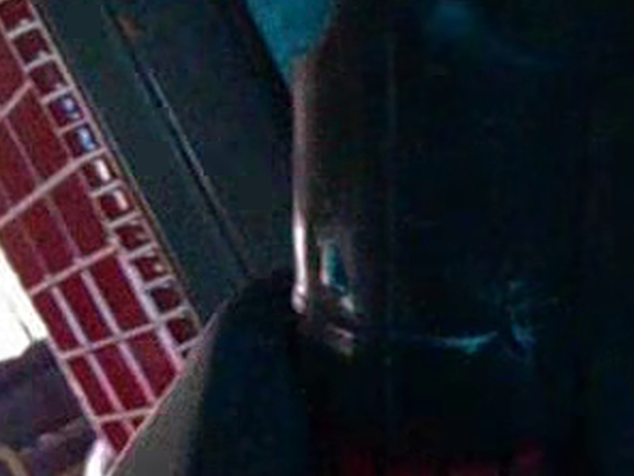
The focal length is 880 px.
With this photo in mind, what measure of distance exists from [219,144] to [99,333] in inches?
6.73

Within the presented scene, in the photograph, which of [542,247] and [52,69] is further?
[52,69]

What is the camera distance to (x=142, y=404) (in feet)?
1.869

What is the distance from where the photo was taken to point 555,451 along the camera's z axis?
6.5 centimetres

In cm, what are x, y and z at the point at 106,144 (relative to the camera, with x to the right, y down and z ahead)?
(-11.6, -5.1, 48.6)

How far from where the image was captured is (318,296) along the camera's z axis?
68mm

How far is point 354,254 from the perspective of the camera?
0.065 meters

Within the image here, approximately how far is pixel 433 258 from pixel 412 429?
1.3 cm

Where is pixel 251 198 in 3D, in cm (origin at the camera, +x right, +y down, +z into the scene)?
(-3.6, -2.2, 49.0)

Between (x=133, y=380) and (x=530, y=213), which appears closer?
(x=530, y=213)

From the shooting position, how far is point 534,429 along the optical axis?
0.211 feet

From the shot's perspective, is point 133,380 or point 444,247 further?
point 133,380

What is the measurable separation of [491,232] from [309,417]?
21 millimetres

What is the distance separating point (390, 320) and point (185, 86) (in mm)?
433

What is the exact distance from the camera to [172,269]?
49.0 centimetres

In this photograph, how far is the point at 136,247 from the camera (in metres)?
0.506

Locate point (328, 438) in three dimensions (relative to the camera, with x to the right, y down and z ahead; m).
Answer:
(0.001, 0.015, 0.067)

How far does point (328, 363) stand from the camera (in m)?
0.067

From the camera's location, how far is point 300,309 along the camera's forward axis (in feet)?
0.230
